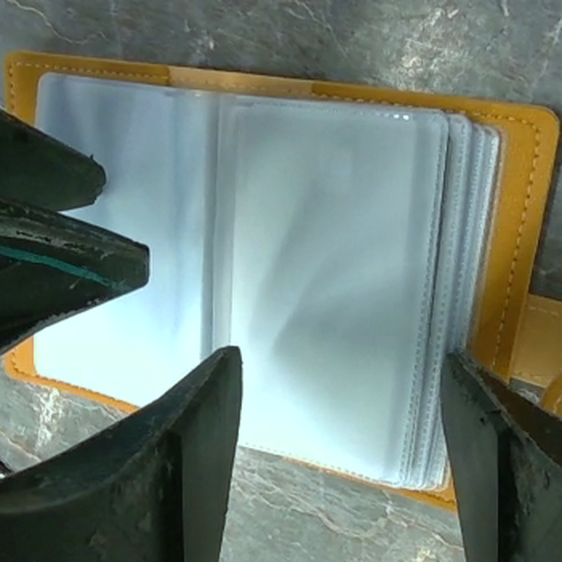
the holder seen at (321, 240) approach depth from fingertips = 2.7 centimeters.
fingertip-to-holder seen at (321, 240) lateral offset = Left: 0.4 centimeters.
